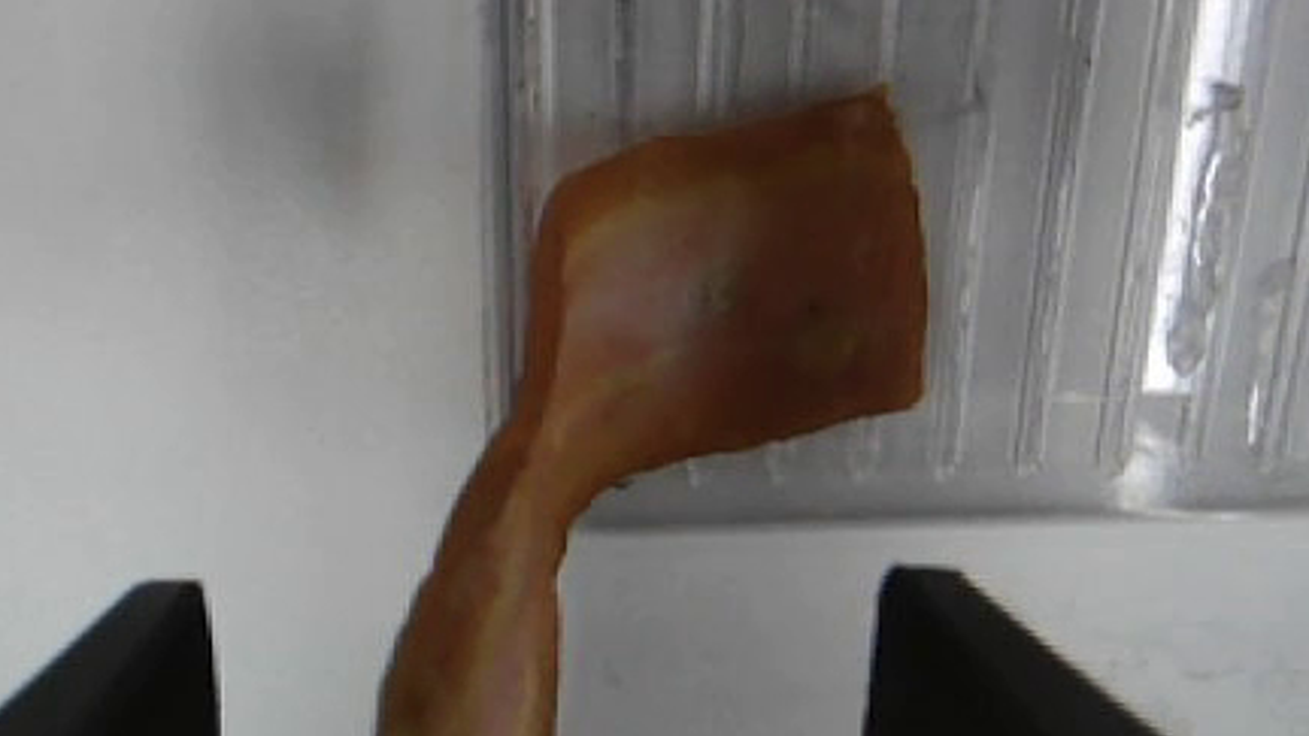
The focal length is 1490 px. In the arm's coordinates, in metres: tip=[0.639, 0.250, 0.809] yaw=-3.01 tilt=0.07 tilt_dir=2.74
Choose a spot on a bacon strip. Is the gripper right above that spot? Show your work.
Bacon strip: pixel (695, 325)
Going straight down, the gripper lands at: (531, 638)
Gap right in the image ~ 0.026 m
Gap up in the image ~ -0.001 m
Image right, in the arm's axes = (cos(yaw), sin(yaw)) = (cos(-3.01), sin(-3.01)) = (-0.991, -0.131)
Image up, in the arm's axes = (-sin(yaw), cos(yaw)) = (0.131, -0.991)
Move = gap right * image right + gap up * image up = 0.026 * (-0.991, -0.131) + (-0.001) * (0.131, -0.991) = (-0.026, -0.002) m
Target = tip + move = (0.639, 0.250) + (-0.026, -0.002) = (0.613, 0.248) m
Length of the move = sqrt((-0.026)**2 + (-0.002)**2) = 0.026 m
Lined up (within 0.02 m)? 0.026 >= 0.02, so no
